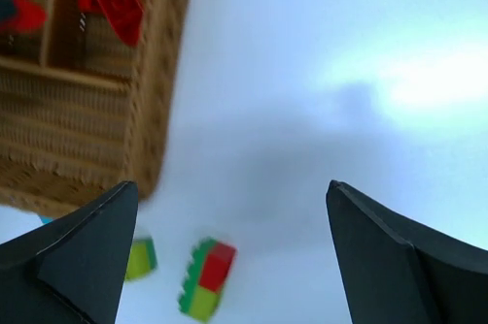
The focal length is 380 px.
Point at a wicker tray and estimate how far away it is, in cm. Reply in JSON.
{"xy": [38, 120], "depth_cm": 39.5}
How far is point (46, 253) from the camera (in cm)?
8.0
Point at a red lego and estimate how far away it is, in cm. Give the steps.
Pixel: (219, 260)
Edge pixels: (208, 290), (225, 244)
Span in the image = sqrt((225 - 208)^2 + (290 - 244)^2) = 49 px
Physical span: about 4.1 cm
Depth = focal length * physical span / span in the image = 380 * 4.1 / 49 = 31.8 cm
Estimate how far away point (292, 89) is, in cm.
32.6
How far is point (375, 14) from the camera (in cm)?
30.2
